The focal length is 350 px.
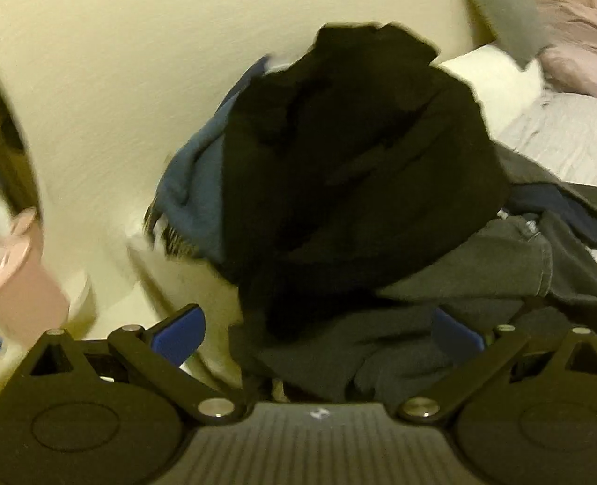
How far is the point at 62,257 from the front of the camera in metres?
0.509

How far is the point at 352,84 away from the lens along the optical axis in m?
0.285

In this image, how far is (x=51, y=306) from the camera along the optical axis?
1.452 feet

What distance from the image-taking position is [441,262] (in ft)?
1.169

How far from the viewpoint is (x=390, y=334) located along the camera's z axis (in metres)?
0.346

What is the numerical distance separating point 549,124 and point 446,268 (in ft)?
2.934

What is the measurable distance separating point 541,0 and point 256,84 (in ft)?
5.831

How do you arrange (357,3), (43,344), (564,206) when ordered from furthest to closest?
(357,3) > (564,206) > (43,344)

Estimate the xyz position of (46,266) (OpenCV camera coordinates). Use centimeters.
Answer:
(-44.1, 4.6, 49.4)

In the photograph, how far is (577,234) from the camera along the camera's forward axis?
0.443 meters

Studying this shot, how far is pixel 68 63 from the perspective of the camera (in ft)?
1.293

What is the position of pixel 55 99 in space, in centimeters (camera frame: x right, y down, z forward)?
(-37.6, -21.3, 40.6)

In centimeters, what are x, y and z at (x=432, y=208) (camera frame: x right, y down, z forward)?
(14.5, -3.6, 35.9)

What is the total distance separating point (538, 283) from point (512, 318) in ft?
0.164

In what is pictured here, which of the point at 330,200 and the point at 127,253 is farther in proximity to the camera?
the point at 127,253

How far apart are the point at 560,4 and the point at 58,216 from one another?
204.6cm

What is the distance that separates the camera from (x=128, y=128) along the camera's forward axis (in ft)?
1.645

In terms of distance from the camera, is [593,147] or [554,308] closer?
[554,308]

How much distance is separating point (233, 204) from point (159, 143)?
0.274 meters

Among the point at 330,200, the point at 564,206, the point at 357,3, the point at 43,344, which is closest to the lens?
the point at 43,344

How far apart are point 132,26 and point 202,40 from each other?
0.128 m

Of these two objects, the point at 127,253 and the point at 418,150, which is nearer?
the point at 418,150

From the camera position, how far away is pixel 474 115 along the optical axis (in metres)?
0.445
